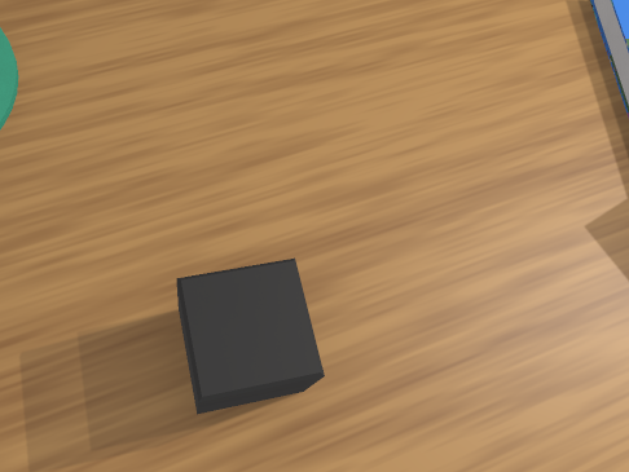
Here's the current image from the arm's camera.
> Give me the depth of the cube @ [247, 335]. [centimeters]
The camera is 19.8 centimeters from the cube @ [247, 335].
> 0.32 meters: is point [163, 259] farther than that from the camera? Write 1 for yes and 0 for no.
0
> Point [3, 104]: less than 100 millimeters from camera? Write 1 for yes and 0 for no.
0
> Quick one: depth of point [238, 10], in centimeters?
Maybe 30.4 centimeters.
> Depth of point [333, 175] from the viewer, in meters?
It's 0.278 meters away.
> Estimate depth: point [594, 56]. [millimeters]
Roughly 337 millimeters from the viewpoint.
